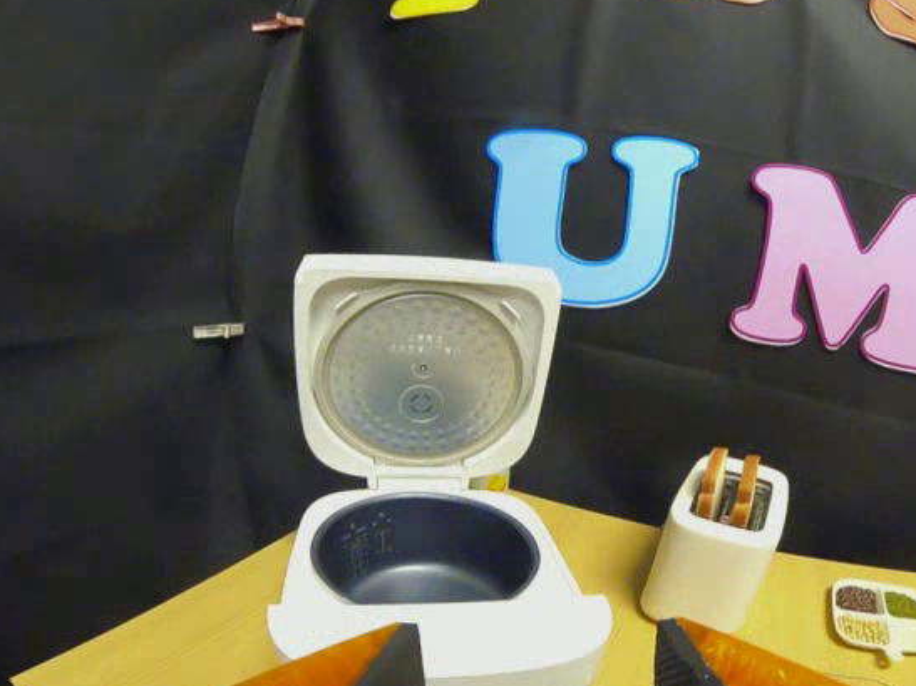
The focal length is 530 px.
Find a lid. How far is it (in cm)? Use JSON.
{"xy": [421, 332], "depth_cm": 48.0}
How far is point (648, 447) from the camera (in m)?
0.797
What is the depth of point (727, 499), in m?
0.564
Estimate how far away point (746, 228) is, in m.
0.686
